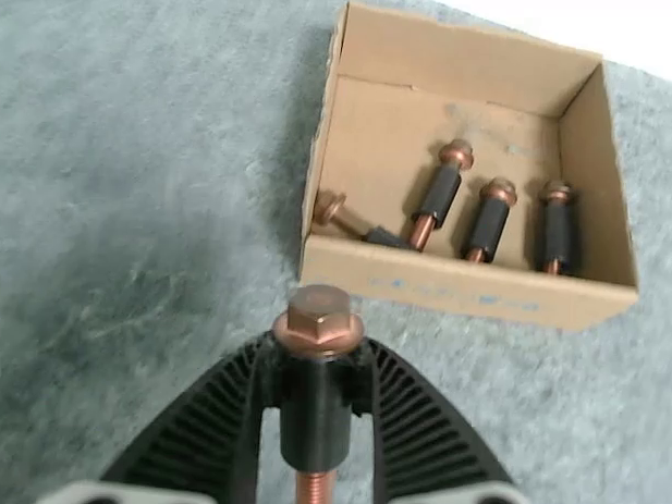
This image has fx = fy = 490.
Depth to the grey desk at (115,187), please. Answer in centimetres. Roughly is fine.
27 centimetres

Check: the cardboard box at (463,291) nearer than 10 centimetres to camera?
no

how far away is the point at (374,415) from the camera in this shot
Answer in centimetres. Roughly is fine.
10 centimetres

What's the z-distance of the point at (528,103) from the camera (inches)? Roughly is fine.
13 inches

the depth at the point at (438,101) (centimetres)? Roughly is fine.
33 centimetres

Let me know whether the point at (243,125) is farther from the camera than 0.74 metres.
no

